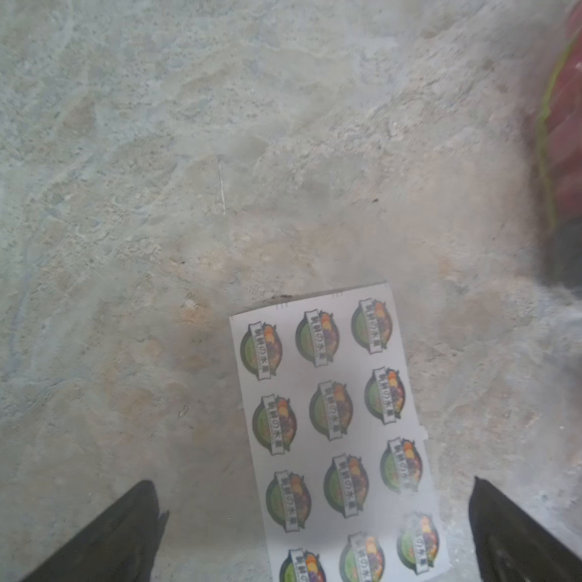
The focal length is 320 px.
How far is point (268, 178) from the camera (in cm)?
15.1
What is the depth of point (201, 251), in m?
0.144
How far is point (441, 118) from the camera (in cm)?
16.1
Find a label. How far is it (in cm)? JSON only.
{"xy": [327, 386], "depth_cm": 14.1}
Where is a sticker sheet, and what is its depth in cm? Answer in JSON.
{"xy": [337, 435], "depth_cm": 13.9}
